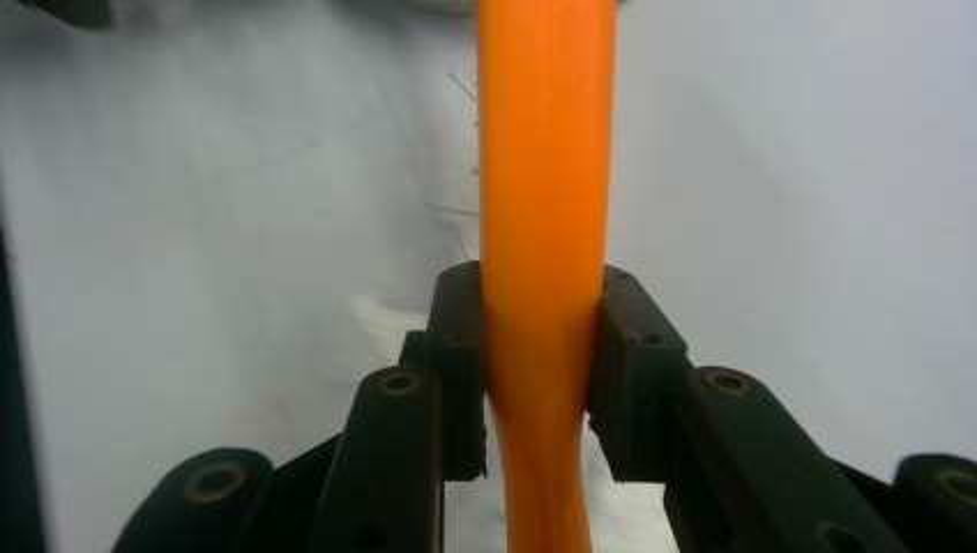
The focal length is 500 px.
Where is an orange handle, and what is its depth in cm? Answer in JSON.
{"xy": [542, 231], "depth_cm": 8.5}
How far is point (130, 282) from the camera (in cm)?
23.5
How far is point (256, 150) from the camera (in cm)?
25.0
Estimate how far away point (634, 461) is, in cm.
7.9
